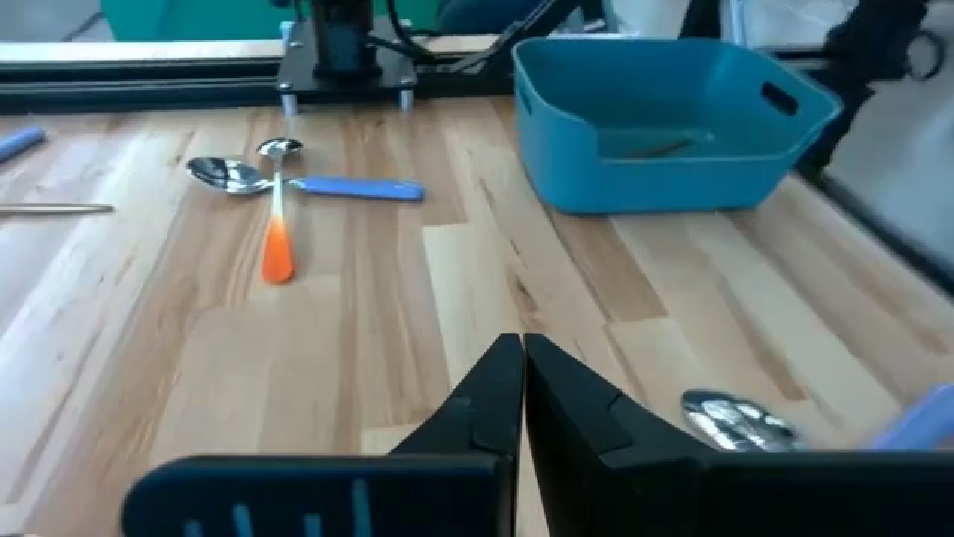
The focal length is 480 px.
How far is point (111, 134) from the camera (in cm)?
40.0
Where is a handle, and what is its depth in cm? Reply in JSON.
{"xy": [406, 191], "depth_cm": 34.8}
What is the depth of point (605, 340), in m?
0.264
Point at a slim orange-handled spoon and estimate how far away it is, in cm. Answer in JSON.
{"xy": [276, 148], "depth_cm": 37.0}
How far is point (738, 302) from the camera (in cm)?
29.1
